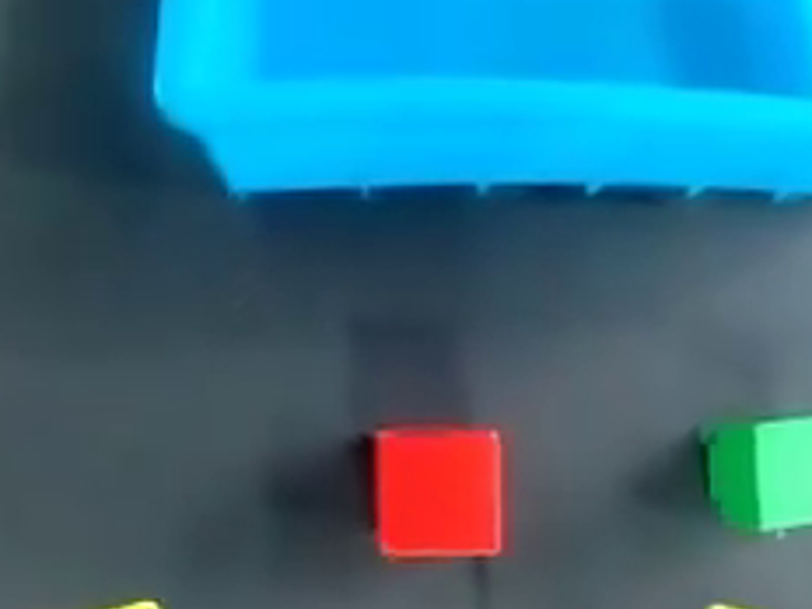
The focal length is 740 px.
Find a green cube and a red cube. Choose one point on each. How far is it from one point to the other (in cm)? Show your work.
Green cube: at (771, 474), depth ≈ 18.4 cm
Red cube: at (439, 488), depth ≈ 17.5 cm
Gap in the image plane ≈ 9.1 cm
Depth gap = 18.4 - 17.5 = 0.9 cm
Total distance = √(gap in the image plane² + depth gap²) = √(9.1² + 0.9²) = 9.1 cm
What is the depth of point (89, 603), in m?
0.19
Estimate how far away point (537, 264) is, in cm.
21.5
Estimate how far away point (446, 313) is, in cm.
21.2
